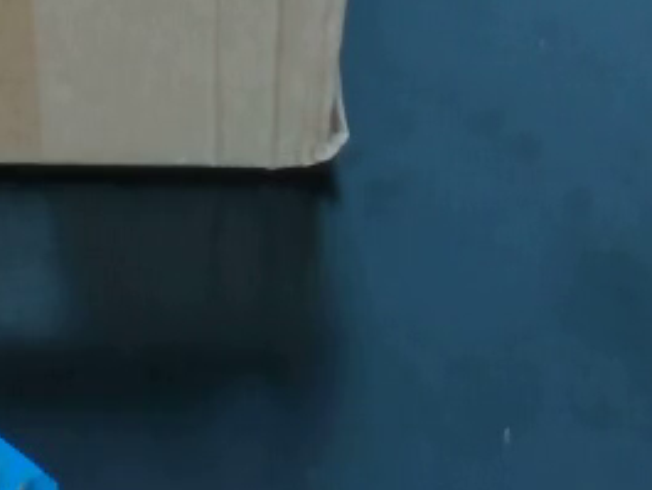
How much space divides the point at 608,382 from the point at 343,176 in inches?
4.75

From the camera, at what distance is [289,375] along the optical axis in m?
0.455

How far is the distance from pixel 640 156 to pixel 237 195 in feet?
0.482

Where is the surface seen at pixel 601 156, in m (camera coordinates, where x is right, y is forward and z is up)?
(0.098, 0.544, 0.032)

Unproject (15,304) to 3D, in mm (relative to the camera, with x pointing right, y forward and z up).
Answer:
(-98, 469, -19)

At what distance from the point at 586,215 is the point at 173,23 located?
15.8cm

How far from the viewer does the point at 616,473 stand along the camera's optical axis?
43.7cm

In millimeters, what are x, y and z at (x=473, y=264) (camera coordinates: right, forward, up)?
(49, 497, -6)

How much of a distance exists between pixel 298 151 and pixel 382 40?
90 millimetres

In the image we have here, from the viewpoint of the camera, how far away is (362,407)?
1.470ft

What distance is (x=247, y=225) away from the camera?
0.503 m

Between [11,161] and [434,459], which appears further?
[11,161]

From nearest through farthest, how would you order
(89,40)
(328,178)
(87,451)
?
(87,451) < (89,40) < (328,178)

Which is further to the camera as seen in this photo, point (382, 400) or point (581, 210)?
point (581, 210)

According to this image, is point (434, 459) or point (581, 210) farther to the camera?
point (581, 210)

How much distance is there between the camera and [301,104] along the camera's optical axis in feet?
1.640

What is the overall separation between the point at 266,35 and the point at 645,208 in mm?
148

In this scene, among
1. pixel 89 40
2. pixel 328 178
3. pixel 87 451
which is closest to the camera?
pixel 87 451

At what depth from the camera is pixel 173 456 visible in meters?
0.429

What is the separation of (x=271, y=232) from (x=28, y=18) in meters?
0.108

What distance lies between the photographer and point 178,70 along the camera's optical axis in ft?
1.589

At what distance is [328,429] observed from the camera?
1.446 ft

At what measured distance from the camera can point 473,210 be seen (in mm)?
516
